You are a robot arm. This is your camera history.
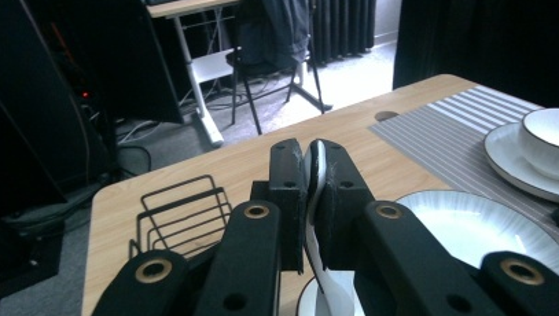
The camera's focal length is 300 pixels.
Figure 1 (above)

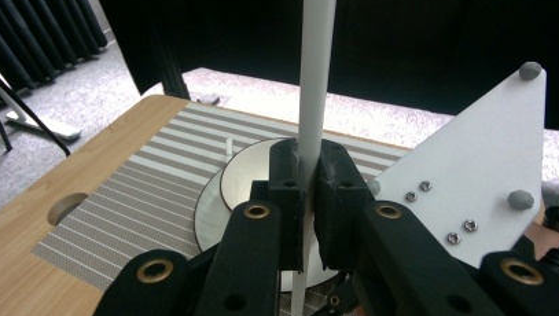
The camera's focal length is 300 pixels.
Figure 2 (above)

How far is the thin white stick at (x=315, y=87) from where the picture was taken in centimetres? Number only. 8.1
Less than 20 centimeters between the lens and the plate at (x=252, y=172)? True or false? false
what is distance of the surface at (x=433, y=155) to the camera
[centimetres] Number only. 12.7
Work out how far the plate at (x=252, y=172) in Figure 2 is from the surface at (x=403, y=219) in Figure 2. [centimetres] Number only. 25.2
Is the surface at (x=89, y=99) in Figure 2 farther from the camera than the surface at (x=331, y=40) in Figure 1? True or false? false
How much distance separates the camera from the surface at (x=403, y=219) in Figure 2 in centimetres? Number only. 6.9
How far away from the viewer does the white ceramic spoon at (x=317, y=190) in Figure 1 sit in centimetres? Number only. 9.0
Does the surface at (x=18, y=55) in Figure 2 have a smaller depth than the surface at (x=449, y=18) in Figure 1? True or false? false
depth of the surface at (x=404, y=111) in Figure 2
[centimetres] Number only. 142.8
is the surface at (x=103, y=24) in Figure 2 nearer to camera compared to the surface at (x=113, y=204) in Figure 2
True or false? false
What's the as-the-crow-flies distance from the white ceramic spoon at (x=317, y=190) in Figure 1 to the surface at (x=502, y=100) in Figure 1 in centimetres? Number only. 67.2
